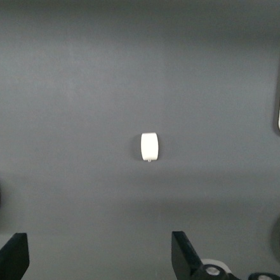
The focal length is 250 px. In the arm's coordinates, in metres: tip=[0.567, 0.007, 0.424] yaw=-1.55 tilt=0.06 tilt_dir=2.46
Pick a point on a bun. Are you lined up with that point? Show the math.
Bun: at (148, 147)
Going straight down, the gripper lands at: (119, 156)
Offset right in the picture ≈ 0.068 m
Offset up in the picture ≈ 0.024 m
Picture right, in the arm's axes = (cos(yaw), sin(yaw)) = (cos(-1.55), sin(-1.55)) = (0.021, -1.000)
Picture up, in the arm's axes = (-sin(yaw), cos(yaw)) = (1.000, 0.021)
Move = offset right * picture right + offset up * picture up = 0.068 * (0.021, -1.000) + 0.024 * (1.000, 0.021) = (0.025, -0.067) m
New position = tip + move = (0.567, 0.007) + (0.025, -0.067) = (0.592, -0.060) m
Distance to move = sqrt(0.025^2 + (-0.067)^2) = 0.072 m
Lined up (within 0.02 m)? 0.072 >= 0.02, so no
